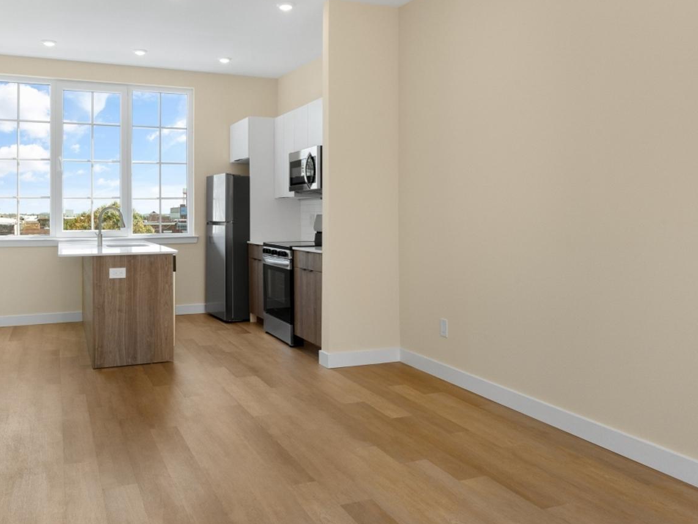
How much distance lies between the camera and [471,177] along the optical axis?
4081mm

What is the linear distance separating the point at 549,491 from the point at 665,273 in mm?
1109

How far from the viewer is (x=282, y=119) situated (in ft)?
21.3

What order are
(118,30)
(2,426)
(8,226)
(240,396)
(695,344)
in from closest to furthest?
1. (695,344)
2. (2,426)
3. (240,396)
4. (118,30)
5. (8,226)

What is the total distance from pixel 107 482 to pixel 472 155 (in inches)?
113

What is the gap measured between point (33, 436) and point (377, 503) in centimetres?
189

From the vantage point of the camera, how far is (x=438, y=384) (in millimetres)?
4302

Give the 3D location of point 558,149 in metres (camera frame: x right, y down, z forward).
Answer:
(1.13, -0.61, 3.42)

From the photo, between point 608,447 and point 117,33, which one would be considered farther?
point 117,33

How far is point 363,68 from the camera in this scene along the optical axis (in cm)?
473

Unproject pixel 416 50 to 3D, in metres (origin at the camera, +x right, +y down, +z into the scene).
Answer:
(0.49, -1.57, 4.61)

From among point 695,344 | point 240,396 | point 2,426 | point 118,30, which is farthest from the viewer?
point 118,30

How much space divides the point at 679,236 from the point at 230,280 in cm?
470

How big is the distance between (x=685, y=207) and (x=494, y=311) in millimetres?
1380

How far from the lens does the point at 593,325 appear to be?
3.26 meters

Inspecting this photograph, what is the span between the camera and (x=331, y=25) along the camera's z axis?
181 inches

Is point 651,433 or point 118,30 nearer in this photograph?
point 651,433

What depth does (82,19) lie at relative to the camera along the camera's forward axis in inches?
197

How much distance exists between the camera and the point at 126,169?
6741 millimetres

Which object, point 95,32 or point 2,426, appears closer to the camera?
point 2,426

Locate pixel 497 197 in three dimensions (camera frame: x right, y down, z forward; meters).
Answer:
(0.90, -0.40, 3.87)

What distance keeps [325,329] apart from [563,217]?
80.3 inches

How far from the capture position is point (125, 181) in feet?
22.1
